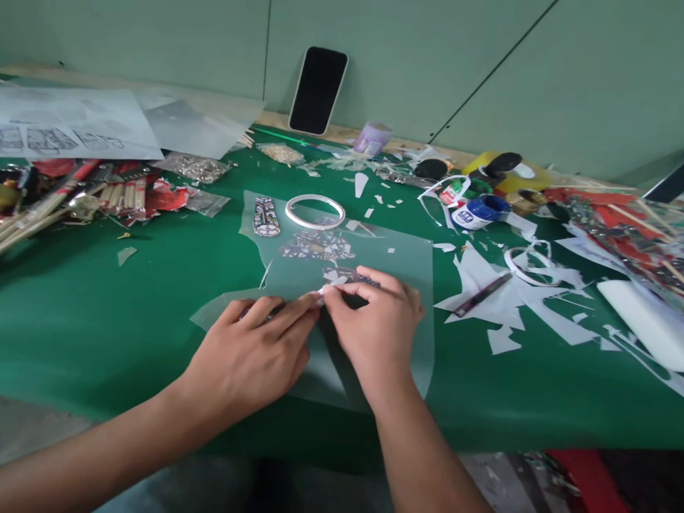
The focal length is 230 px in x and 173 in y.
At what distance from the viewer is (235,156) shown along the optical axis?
0.360 m

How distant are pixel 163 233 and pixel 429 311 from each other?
0.341 m

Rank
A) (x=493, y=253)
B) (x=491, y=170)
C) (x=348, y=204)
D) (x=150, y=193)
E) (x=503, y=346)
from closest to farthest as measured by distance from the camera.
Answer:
(x=150, y=193)
(x=503, y=346)
(x=348, y=204)
(x=493, y=253)
(x=491, y=170)

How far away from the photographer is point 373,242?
34.6cm

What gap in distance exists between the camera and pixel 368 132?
451mm

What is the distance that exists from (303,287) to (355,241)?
12.2cm

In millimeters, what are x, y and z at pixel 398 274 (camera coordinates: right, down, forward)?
(69, 31, 327)

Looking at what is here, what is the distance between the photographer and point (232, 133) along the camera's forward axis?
0.367 meters

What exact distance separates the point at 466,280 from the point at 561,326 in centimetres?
13.6

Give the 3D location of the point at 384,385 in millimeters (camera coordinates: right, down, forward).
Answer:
(31, 133, 189)

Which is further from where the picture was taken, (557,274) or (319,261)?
(557,274)

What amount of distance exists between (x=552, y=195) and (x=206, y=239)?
0.704 m

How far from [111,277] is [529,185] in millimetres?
695

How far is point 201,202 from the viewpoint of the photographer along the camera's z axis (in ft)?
0.898

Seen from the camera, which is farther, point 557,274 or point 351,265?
point 557,274

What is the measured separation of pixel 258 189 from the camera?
333 mm

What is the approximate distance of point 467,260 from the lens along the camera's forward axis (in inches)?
15.41

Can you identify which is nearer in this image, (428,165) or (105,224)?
(105,224)

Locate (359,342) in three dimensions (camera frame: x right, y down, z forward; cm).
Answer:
(1.3, 9.6, 20.1)

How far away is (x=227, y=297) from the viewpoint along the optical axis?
0.725ft

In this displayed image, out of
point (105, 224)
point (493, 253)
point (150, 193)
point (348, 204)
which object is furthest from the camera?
point (493, 253)

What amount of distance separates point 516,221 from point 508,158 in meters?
0.138

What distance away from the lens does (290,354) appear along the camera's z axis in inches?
6.82
